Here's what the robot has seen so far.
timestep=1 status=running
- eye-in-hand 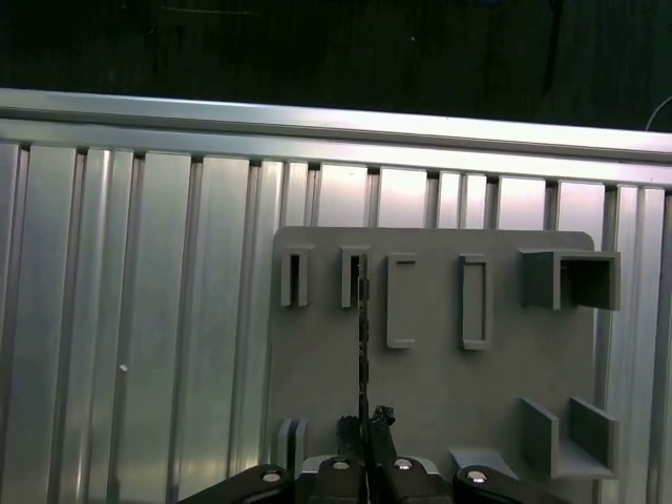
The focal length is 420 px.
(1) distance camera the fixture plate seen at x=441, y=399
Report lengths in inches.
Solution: 10.5 in
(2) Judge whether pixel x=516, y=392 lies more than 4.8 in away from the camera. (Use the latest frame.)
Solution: yes
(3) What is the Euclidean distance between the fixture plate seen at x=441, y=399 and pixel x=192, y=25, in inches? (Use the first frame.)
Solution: 46.3 in
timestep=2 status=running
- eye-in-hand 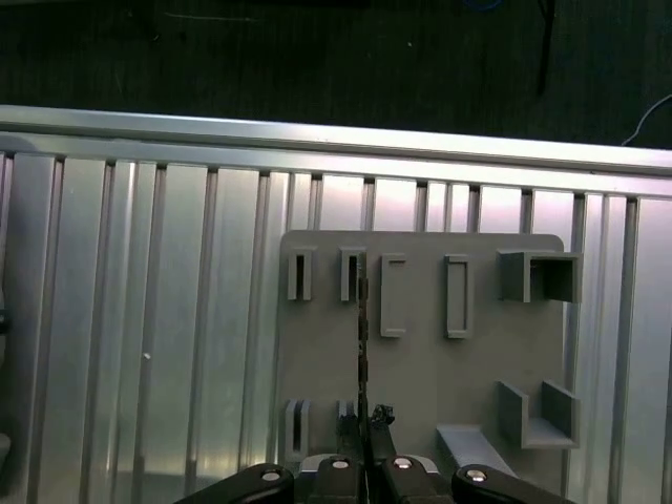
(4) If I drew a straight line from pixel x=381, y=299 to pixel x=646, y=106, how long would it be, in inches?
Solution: 49.0 in
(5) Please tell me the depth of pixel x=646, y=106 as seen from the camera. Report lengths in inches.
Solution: 44.2 in
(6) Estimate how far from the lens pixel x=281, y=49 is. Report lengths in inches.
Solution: 44.2 in
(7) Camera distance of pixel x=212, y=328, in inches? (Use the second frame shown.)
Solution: 12.2 in
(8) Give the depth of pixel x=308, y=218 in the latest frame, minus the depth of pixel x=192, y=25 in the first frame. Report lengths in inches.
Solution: -30.8 in
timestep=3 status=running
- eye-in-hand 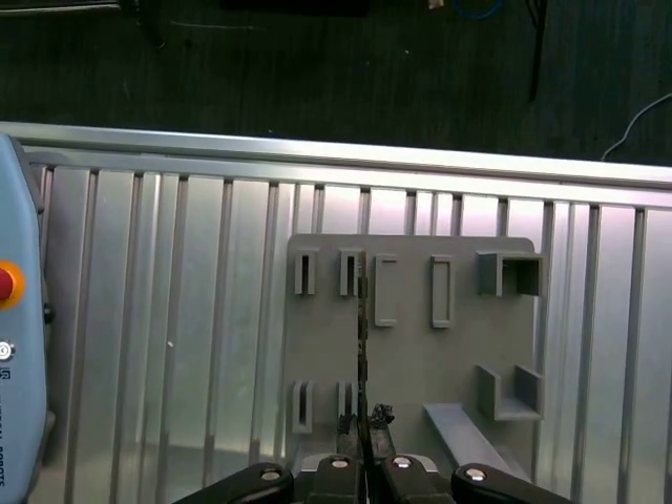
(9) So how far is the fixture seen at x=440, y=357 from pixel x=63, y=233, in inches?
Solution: 13.4 in
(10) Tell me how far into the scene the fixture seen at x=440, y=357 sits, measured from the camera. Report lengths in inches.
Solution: 13.7 in
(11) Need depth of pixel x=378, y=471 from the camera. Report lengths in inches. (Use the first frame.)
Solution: 4.5 in
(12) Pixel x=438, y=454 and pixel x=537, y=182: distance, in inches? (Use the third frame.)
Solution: 9.8 in
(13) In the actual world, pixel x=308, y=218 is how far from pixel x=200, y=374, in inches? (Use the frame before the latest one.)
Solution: 5.6 in
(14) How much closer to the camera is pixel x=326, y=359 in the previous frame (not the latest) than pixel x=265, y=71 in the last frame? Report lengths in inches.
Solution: 34.0 in
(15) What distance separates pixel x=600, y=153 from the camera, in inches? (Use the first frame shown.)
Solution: 10.9 in
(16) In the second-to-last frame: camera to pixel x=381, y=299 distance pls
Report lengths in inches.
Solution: 11.6 in
